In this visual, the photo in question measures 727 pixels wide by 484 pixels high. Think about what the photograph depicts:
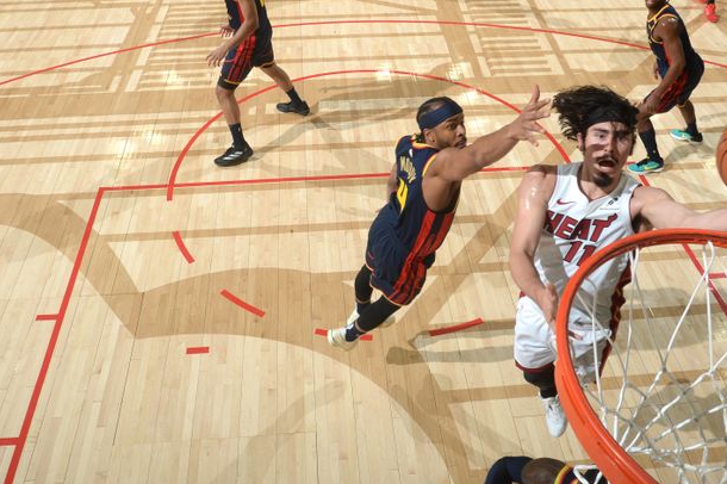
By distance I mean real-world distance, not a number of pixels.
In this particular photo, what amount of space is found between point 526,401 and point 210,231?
243 centimetres

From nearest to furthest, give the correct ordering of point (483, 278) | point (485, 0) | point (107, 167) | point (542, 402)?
point (542, 402)
point (483, 278)
point (107, 167)
point (485, 0)

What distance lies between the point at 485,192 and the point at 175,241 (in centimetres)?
226

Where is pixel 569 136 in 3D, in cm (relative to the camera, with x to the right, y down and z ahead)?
(84, -43, 262)

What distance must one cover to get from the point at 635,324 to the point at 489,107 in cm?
260

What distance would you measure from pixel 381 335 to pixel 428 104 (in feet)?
4.88

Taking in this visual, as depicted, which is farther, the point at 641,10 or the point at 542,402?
the point at 641,10

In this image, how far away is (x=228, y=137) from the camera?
18.1 ft

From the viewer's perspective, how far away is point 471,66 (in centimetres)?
638

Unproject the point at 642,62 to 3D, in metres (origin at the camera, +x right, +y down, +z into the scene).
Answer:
(2.76, -1.77, 6.34)

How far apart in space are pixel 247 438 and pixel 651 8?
12.9 ft

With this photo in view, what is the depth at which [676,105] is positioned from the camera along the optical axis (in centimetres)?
535

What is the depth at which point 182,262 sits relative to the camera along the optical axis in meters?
4.37

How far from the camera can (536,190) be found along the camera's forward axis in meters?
2.57

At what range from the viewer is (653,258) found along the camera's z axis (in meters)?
4.30

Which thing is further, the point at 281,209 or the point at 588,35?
the point at 588,35

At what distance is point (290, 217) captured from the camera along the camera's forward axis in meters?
4.72

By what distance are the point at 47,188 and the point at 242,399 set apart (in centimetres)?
255

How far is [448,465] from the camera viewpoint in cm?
323

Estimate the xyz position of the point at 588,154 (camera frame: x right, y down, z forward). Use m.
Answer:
(0.87, -0.34, 2.48)

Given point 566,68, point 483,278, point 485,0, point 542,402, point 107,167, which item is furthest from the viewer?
point 485,0

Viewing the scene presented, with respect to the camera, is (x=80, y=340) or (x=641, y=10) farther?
(x=641, y=10)

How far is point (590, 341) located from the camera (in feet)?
9.18
